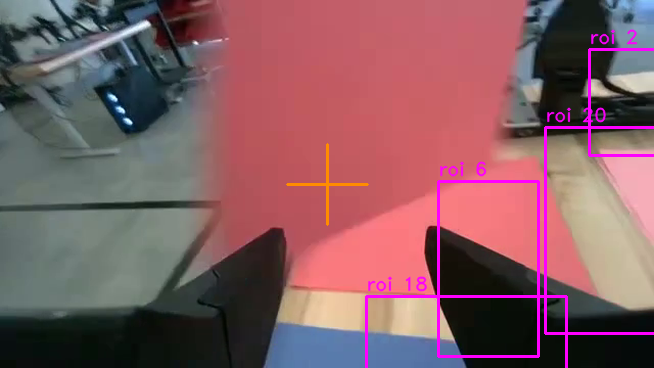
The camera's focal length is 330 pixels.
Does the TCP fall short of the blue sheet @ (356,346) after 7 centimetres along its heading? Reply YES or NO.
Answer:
YES.
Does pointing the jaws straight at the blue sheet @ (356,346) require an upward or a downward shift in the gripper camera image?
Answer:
Down, toward the blue sheet @ (356,346).
